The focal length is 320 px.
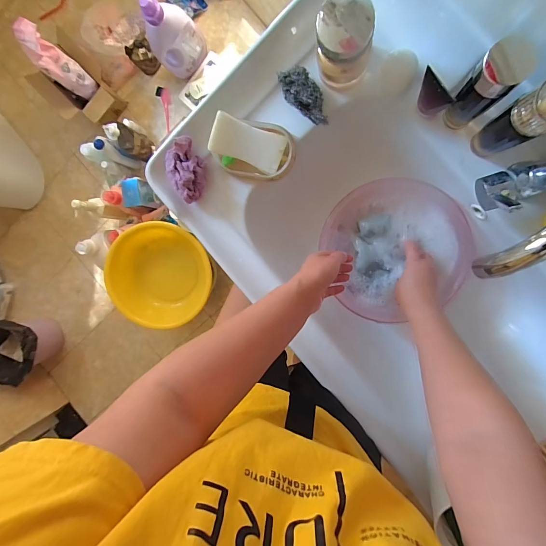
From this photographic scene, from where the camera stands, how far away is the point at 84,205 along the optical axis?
111.0cm

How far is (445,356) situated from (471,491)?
14.9 cm

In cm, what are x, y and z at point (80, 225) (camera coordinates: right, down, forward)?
(-85.5, -21.3, 144.4)

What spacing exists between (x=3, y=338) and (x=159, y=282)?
2.295 feet

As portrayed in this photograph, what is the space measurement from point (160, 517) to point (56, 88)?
55.89 inches

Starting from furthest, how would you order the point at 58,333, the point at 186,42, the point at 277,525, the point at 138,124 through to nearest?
the point at 58,333 → the point at 138,124 → the point at 186,42 → the point at 277,525

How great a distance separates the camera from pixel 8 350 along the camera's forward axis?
1.355m

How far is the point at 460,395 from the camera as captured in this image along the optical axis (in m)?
0.340

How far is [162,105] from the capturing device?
49.61 inches

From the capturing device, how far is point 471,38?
38.5 cm

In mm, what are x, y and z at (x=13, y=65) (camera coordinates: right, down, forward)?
(-1064, -850, 1333)

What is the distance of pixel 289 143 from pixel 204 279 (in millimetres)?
889

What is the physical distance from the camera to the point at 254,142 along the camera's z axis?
482 mm

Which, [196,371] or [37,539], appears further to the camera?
[196,371]

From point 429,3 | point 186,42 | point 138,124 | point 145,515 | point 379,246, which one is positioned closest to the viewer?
point 145,515

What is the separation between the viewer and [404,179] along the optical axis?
54.2 centimetres

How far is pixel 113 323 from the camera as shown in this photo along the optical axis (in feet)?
4.602

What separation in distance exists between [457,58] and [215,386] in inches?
19.09

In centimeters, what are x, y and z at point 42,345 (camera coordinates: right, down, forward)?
(-101.9, 32.1, 143.7)

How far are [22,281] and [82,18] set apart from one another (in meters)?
1.091

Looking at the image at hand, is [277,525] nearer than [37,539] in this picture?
No

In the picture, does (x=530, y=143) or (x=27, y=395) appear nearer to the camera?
(x=530, y=143)

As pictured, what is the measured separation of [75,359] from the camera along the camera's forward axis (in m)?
1.469
